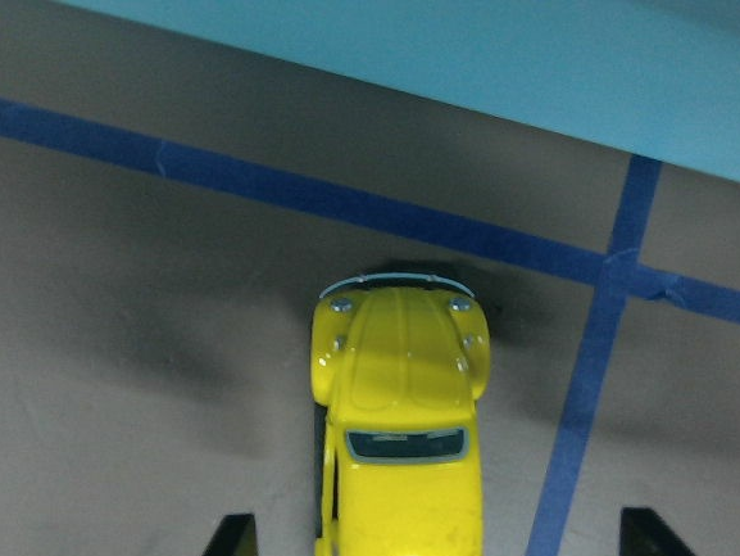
Gripper-frame vertical error to the yellow beetle car?
Answer: 20 mm up
If I wanted my jaws lined up with the yellow beetle car, how far would I slide sideways?
Answer: 10 mm to the left
